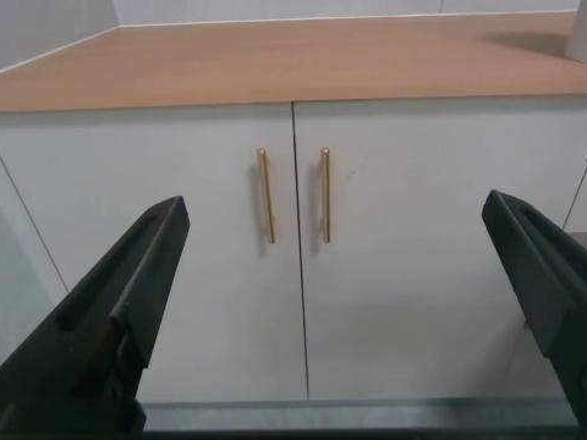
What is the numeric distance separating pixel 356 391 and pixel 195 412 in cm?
38.5

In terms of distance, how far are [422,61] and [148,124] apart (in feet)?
1.249

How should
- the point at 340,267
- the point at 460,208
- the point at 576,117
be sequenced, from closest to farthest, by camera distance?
the point at 576,117, the point at 460,208, the point at 340,267

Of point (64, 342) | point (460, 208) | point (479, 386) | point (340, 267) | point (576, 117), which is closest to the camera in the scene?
point (64, 342)

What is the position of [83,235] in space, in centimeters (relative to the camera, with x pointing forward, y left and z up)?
(61.4, 31.6, -2.3)

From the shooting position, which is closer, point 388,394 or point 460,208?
point 460,208

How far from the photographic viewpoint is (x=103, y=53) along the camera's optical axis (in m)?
0.701

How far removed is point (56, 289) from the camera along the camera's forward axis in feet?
2.231

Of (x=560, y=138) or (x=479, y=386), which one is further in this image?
(x=479, y=386)

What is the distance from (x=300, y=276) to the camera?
652mm

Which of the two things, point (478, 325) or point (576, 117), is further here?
point (478, 325)

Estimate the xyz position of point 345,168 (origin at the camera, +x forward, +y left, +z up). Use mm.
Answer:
(537, -71, 70)

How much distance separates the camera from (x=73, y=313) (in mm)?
81

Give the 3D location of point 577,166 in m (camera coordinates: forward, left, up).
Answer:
(0.525, -0.388, 0.073)

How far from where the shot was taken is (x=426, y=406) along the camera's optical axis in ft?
2.984

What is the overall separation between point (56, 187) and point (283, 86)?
350 millimetres

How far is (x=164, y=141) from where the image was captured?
1.705 ft

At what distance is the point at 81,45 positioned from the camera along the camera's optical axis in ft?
2.504

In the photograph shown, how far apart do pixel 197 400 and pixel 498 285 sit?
0.652 meters

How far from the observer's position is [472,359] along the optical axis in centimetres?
76.8

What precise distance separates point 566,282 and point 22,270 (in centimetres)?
73.2

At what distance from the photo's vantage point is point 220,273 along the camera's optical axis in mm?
650

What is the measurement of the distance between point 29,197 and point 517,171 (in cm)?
68.4
